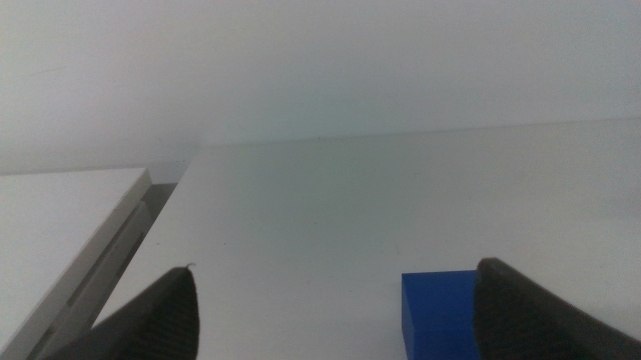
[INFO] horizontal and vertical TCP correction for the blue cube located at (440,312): Right 0.068 m and down 0.101 m
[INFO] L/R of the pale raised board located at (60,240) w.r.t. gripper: Left
